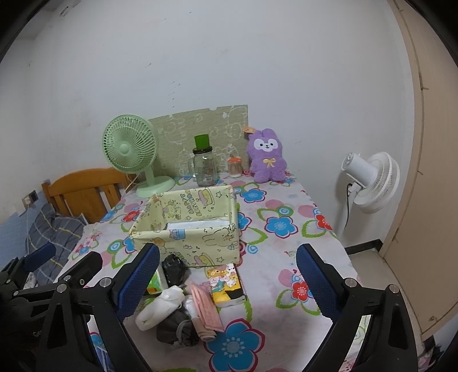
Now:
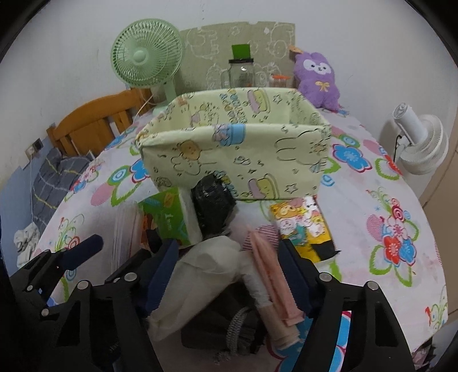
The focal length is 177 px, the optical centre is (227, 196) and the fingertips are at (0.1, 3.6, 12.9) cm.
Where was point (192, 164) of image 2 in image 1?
[161, 248]
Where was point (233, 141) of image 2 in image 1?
[180, 237]
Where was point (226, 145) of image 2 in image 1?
[177, 240]
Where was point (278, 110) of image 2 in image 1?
[221, 202]
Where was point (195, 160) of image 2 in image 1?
[163, 246]
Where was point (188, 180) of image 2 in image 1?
[160, 256]
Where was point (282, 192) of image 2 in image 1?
[215, 262]
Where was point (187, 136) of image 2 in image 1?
[157, 235]
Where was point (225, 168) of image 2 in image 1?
[179, 250]
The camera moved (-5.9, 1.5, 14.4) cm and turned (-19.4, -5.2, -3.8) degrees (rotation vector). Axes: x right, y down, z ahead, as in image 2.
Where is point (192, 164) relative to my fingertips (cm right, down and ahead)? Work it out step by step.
Same point in image 1: (161, 248)
Lens distortion: too large to triangulate
Estimated depth ≈ 17.6 cm
Right of the camera = (x − centre x) × depth ÷ focal length = (192 − 227) × 17.6 ÷ 177 = -3.5 cm
Down from the camera = (y − centre y) × depth ÷ focal length = (164 − 196) × 17.6 ÷ 177 = -3.2 cm
From the fingertips = (right, down, depth) − fingertips = (-3.5, -3.2, 17.6) − (0.1, 3.6, 12.9) = (-3.6, -6.8, 4.7) cm
Between the fingers? no
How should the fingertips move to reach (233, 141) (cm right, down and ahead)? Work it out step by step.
Same point in image 1: (180, 237)
Lens distortion: too large to triangulate
Estimated depth ≈ 15.3 cm
Right of the camera = (x − centre x) × depth ÷ focal length = (233 − 227) × 15.3 ÷ 177 = 0.5 cm
Down from the camera = (y − centre y) × depth ÷ focal length = (141 − 196) × 15.3 ÷ 177 = -4.8 cm
From the fingertips = (right, down, depth) − fingertips = (0.5, -4.8, 15.3) − (0.1, 3.6, 12.9) = (0.4, -8.4, 2.4) cm
Between the fingers? no
